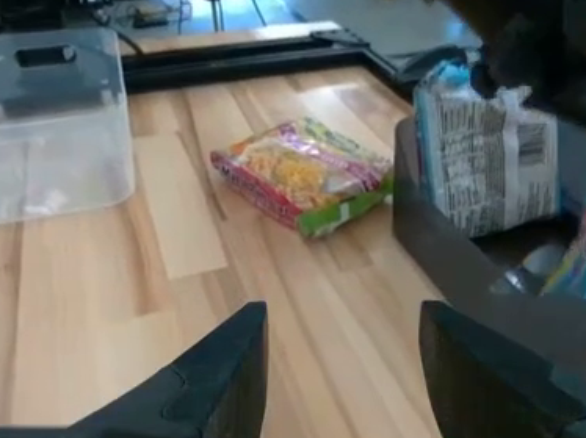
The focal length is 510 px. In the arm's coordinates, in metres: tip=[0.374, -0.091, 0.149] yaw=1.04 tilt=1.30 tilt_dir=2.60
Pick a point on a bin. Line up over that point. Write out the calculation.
Bin: pixel (439, 246)
Spot straight below the gripper: below the image
Gap right in the image ~ 0.079 m
Gap up in the image ~ 0.179 m
Image right, in the arm's axes = (cos(yaw), sin(yaw)) = (cos(1.04), sin(1.04)) = (0.506, 0.862)
Image up, in the arm's axes = (-sin(yaw), cos(yaw)) = (-0.862, 0.506)
Move = gap right * image right + gap up * image up = 0.079 * (0.506, 0.862) + 0.179 * (-0.862, 0.506) = (-0.114, 0.159) m
Target = tip + move = (0.374, -0.091) + (-0.114, 0.159) = (0.260, 0.068) m
Distance to move = sqrt((-0.114)**2 + 0.159**2) = 0.196 m
Lined up before moving (within 0.02 m)? 0.196 >= 0.02, so no
